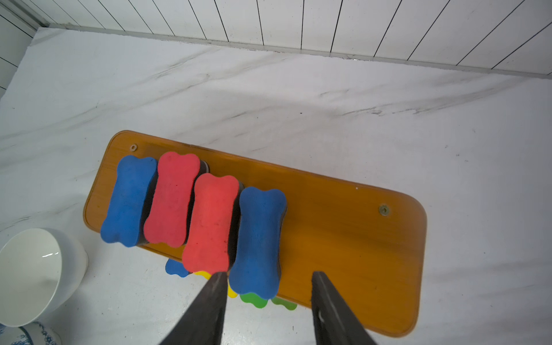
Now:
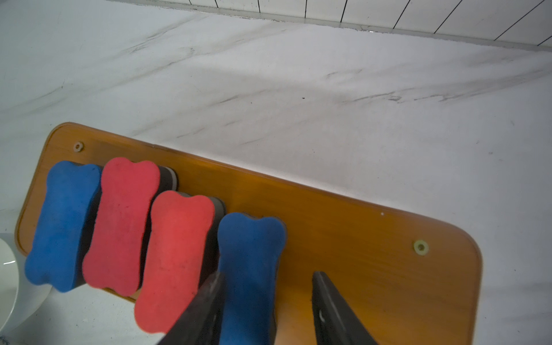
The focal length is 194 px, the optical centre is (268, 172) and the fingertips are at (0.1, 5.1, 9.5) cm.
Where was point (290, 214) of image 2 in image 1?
[290, 190]
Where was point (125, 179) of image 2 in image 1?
[175, 166]
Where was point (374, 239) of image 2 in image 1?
[351, 206]
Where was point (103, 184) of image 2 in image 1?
[159, 170]
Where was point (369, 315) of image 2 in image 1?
[348, 259]
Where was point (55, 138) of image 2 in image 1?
[115, 142]
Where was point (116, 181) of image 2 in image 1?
[168, 168]
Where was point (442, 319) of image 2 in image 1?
[400, 260]
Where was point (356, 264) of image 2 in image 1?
[338, 223]
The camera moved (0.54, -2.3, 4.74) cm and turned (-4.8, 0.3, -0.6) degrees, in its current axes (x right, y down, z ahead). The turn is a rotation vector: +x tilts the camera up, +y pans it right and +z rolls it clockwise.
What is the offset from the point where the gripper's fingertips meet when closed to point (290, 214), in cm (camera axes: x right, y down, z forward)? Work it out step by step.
In image 1: (290, 190)
Lens distortion: small
Corrected for the turn = (290, 190) rotated by (4.8, -0.3, 0.6) degrees = (289, 174)
Shift in y = 174 - 214 = -40 px
Pixels from centre = 174 - 172 = 2 px
Depth = (focal length * move down - pixels from centre * move ahead) / shift = (194 * (-2.3) - 2 * 4.74) / (-40) = (-446.2 - 9.48) / (-40) = -455.68 / (-40) = 11.4 cm
Right of the camera ~ 1.3 cm
Down from the camera ~ 2.3 cm
Offset = (right, down, depth) - fingertips = (1.3, 2.3, 11.4) - (0.1, 5.1, 9.5) = (1.2, -2.8, 1.9) cm
Between the fingers? no
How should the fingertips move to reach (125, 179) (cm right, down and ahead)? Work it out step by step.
In image 1: (175, 166)
Lens distortion: small
Corrected for the turn = (175, 166) rotated by (4.8, -0.3, 0.6) degrees = (173, 149)
Shift in x = 173 - 125 = 48 px
Pixels from centre = 173 - 268 = -95 px
Depth = (focal length * move right - pixels from centre * move ahead) / shift = (194 * 0.54 - (-95) * 4.74) / 48 = (104.76 - (-450.3)) / 48 = 555.06 / 48 = 11.6 cm
Right of the camera = (x - centre x) * depth / focal length = (125 - 268) * 11.6 / 194 = -8.6 cm
Down from the camera = (y - centre y) * depth / focal length = (179 - 172) * 11.6 / 194 = 0.4 cm
Offset = (right, down, depth) - fingertips = (-8.6, 0.4, 11.6) - (0.1, 5.1, 9.5) = (-8.7, -4.7, 2.1) cm
Between the fingers? no
